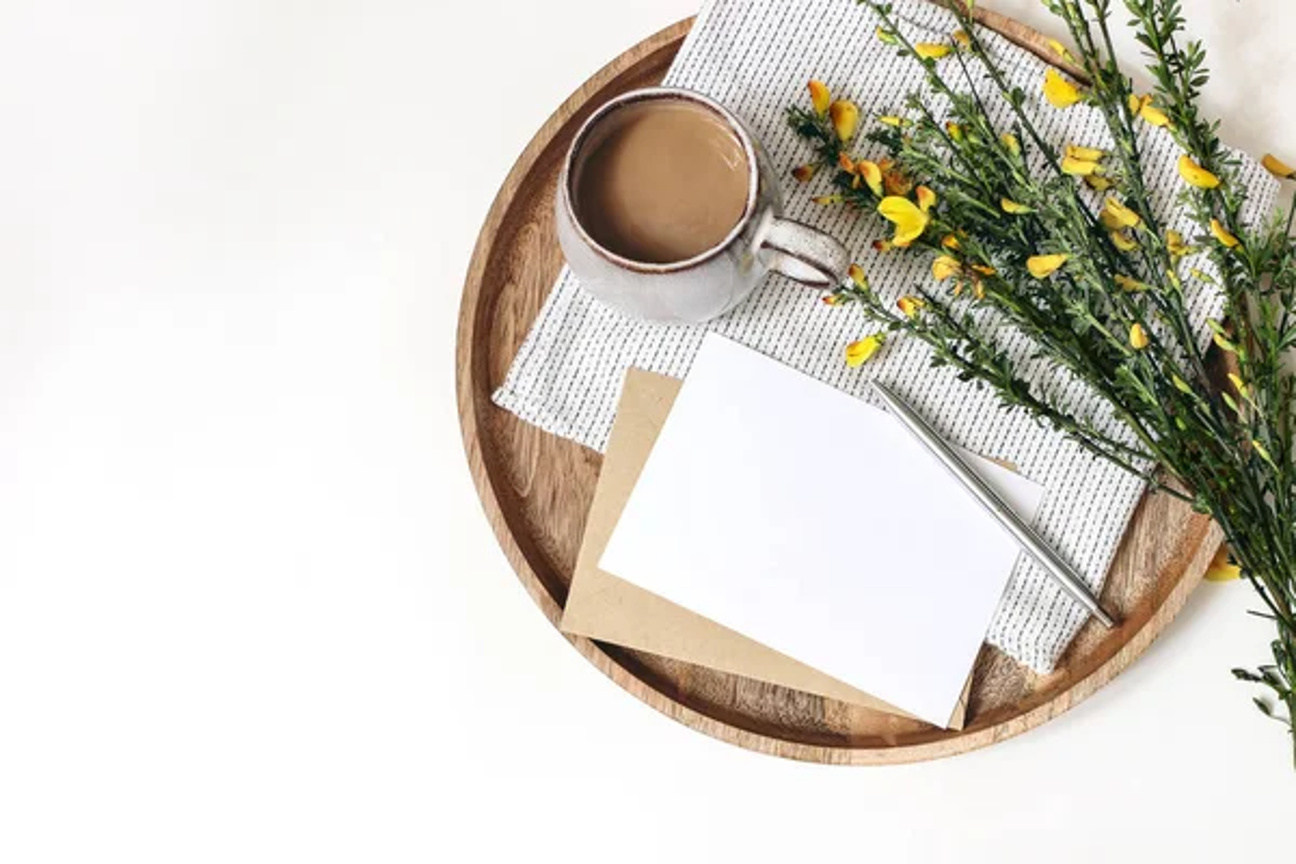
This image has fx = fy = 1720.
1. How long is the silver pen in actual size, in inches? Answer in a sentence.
It's about 6 in long.
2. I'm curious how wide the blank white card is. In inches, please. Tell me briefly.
Around 4 in, I'd say.
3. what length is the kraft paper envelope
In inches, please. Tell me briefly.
Maybe 7 in.
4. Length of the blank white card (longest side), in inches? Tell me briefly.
6 in.
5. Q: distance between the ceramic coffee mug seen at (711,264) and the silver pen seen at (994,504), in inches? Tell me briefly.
roughly 7 in
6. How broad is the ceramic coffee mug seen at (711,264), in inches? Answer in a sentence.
I'd put it at 4 in.
